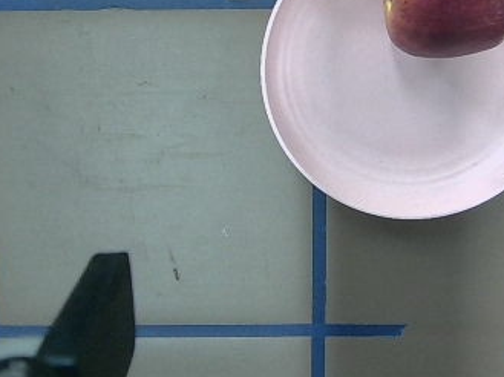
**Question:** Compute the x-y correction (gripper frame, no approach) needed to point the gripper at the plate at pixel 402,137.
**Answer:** 0.053 metres right / 0.054 metres down

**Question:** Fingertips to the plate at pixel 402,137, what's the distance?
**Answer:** 0.325 metres

